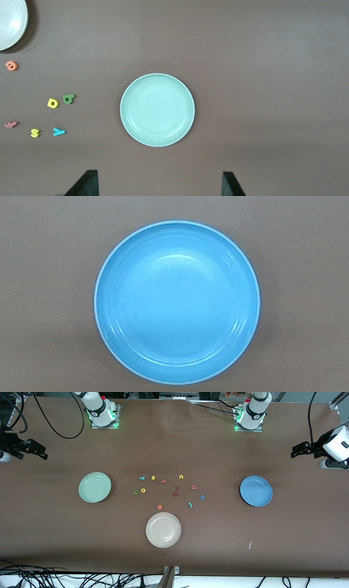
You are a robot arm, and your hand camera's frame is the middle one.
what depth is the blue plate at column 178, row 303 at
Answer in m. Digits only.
0.546

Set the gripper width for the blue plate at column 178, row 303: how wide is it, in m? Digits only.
0.196

